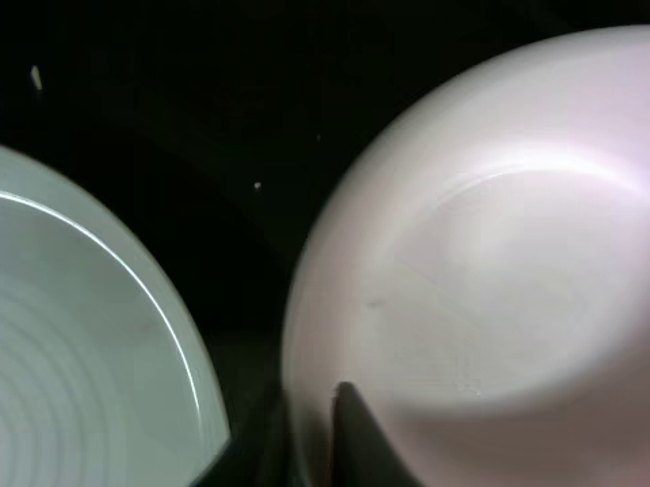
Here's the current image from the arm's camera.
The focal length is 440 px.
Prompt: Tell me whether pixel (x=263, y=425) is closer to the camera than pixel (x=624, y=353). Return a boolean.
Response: True

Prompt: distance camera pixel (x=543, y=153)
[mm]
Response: 117

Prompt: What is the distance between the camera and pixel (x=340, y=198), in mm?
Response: 128

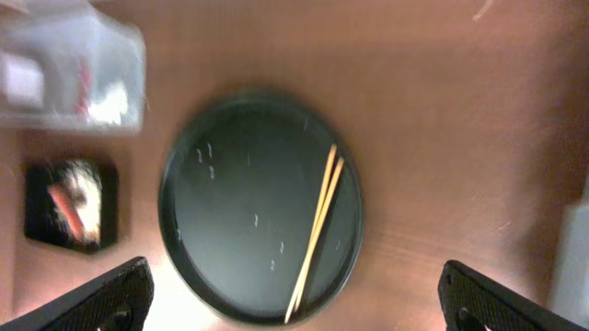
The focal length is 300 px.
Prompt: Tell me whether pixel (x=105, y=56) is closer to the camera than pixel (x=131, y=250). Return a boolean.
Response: True

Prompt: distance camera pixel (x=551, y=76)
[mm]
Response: 324

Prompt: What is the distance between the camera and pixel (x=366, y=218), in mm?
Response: 405

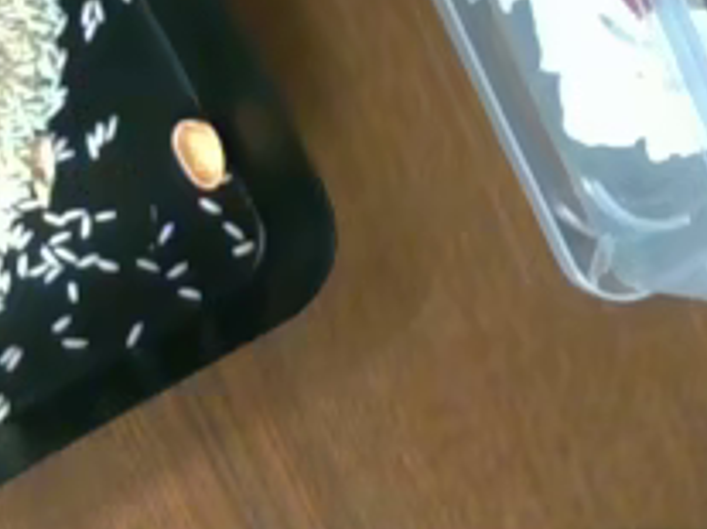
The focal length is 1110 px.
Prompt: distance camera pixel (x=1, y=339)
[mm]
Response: 306

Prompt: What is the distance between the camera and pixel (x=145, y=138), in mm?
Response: 319

